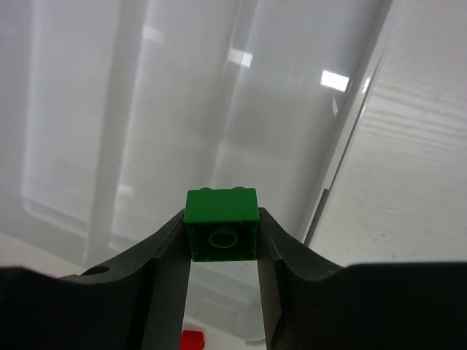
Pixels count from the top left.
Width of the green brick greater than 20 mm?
yes

